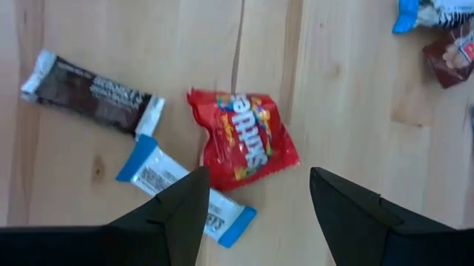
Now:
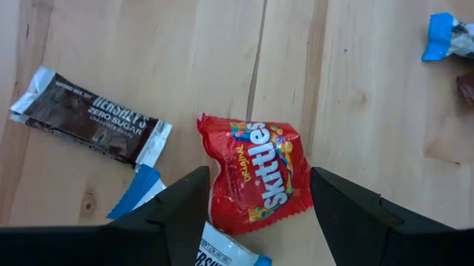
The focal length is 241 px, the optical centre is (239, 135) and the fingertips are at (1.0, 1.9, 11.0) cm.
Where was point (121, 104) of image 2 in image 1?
[118, 81]
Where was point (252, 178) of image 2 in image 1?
[236, 142]
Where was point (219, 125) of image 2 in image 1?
[206, 98]
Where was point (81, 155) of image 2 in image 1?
[87, 128]
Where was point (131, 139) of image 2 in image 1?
[130, 112]
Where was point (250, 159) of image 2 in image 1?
[234, 126]
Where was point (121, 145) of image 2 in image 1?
[121, 119]
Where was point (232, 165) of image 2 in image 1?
[218, 131]
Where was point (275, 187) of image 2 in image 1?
[256, 149]
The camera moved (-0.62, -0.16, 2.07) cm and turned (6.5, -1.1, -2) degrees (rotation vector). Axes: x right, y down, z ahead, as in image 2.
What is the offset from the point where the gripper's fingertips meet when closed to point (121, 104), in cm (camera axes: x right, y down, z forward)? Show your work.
In image 1: (118, 81)
Lens distortion: small
With the camera's turn undone = (118, 81) rotated by (-6.5, 1.1, 2) degrees = (127, 106)
Shift in x = 127 − 121 = 6 px, too small to triangulate
Estimated depth ≈ 13.6 cm
Right of the camera = (x − centre x) × depth ÷ focal length = (121 − 239) × 13.6 ÷ 241 = -6.7 cm
Down from the camera = (y − centre y) × depth ÷ focal length = (104 − 135) × 13.6 ÷ 241 = -1.7 cm
Offset = (right, down, depth) − fingertips = (-6.7, -1.7, 13.6) − (1.0, 1.9, 11.0) = (-7.7, -3.6, 2.6) cm
If I closed now, would that point be between the fingertips? no
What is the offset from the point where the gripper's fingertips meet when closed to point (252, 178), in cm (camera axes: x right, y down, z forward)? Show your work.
In image 1: (236, 142)
Lens distortion: small
With the camera's turn undone = (236, 142) rotated by (-6.5, 1.1, 2) degrees = (240, 170)
Shift in x = 240 − 252 = -12 px
Pixels from centre = 240 − 239 = 1 px
Depth = (focal length × move right − pixels from centre × move ahead) ÷ shift = (241 × (-0.62) − 1 × 2.07) ÷ (-12) = (-149.42 − 2.07) ÷ (-12) = -151.49 ÷ (-12) = 12.6 cm
Right of the camera = (x − centre x) × depth ÷ focal length = (252 − 239) × 12.6 ÷ 241 = 0.7 cm
Down from the camera = (y − centre y) × depth ÷ focal length = (178 − 135) × 12.6 ÷ 241 = 2.2 cm
Offset = (right, down, depth) − fingertips = (0.7, 2.2, 12.6) − (1.0, 1.9, 11.0) = (-0.3, 0.3, 1.6) cm
If I closed now, would that point be between the fingertips? maybe
